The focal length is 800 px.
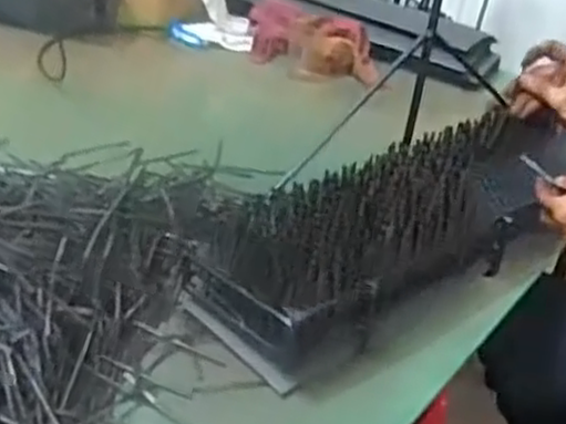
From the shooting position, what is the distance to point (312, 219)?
71.5 cm

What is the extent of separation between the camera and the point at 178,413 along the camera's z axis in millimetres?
646

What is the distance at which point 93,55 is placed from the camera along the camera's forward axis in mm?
1270

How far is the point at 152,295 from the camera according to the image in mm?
748

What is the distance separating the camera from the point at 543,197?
78.4 centimetres

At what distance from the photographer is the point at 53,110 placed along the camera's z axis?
123.2 centimetres

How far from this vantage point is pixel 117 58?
1.290 m

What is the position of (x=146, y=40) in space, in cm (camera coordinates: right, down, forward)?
(-22.8, -28.8, 133.5)

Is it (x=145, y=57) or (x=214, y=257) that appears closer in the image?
(x=214, y=257)

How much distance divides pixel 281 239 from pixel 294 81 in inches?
27.38

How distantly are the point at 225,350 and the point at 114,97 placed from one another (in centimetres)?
67.5

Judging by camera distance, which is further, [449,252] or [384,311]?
[449,252]

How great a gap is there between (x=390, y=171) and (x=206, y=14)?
0.717 m

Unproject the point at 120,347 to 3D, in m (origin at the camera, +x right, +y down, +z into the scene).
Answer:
(-0.142, 0.118, 0.696)

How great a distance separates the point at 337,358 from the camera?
694 mm

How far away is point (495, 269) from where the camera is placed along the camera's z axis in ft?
2.880

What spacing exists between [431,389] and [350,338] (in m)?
0.084

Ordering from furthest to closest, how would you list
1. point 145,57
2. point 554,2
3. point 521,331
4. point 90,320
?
1. point 554,2
2. point 145,57
3. point 521,331
4. point 90,320

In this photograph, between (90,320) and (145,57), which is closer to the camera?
(90,320)

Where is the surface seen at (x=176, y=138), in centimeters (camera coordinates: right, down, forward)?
(-17.6, -12.1, 131.6)

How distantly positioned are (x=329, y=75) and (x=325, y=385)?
763mm

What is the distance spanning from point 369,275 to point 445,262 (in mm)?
133

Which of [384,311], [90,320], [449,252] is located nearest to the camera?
[90,320]
